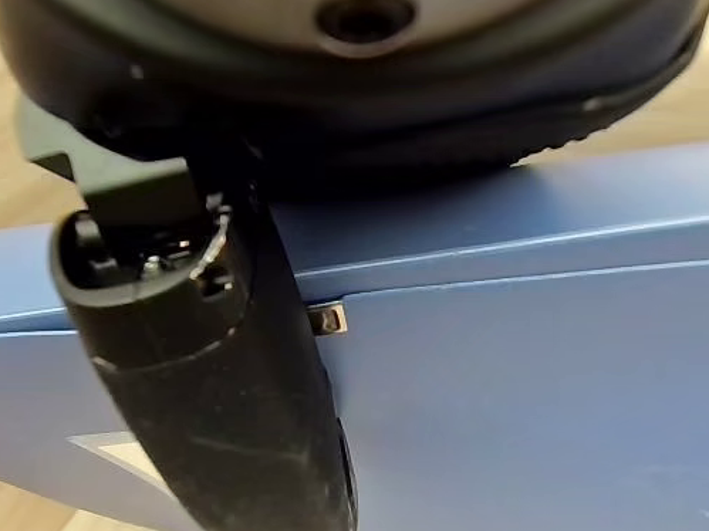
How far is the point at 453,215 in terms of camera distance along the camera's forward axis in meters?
0.073

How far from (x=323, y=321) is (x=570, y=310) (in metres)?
0.040

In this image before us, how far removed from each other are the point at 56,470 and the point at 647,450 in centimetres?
17.3

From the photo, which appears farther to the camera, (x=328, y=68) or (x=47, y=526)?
(x=47, y=526)

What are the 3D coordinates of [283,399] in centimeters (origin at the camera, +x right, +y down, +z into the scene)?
(-1.1, 2.1, 6.4)

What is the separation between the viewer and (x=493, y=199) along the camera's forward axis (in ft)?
0.244

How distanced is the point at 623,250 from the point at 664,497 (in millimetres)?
74

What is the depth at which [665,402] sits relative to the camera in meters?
0.085

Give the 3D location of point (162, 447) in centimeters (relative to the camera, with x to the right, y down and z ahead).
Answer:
(-3.1, 2.9, 6.4)

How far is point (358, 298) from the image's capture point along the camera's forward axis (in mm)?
72

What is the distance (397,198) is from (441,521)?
0.102 m

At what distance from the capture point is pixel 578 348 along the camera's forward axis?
76mm

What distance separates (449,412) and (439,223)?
0.139ft

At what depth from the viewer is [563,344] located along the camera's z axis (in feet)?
0.247

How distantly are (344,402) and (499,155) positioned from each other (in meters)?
0.055

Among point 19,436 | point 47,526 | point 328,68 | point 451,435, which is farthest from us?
point 47,526

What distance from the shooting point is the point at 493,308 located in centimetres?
7.2

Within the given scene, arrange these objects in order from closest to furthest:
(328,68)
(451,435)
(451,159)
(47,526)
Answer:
(328,68), (451,159), (451,435), (47,526)

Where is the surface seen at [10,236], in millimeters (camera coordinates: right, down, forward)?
(-93, -8, 112)

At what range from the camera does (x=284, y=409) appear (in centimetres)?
6.4

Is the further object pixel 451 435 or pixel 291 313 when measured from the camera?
pixel 451 435

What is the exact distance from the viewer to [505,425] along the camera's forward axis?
0.301ft

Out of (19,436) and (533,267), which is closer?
(533,267)
